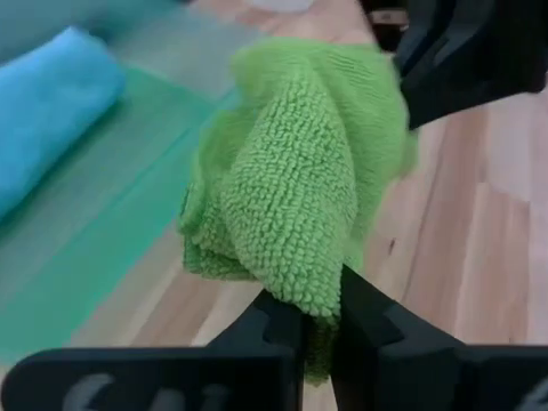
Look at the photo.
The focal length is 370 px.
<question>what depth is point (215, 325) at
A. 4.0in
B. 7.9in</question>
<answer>B.</answer>
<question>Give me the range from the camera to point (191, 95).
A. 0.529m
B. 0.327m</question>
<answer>B.</answer>
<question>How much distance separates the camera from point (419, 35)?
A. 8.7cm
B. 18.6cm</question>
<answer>B.</answer>
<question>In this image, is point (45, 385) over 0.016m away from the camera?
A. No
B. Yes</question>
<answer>B.</answer>
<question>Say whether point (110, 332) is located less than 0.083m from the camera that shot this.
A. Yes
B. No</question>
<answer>B.</answer>
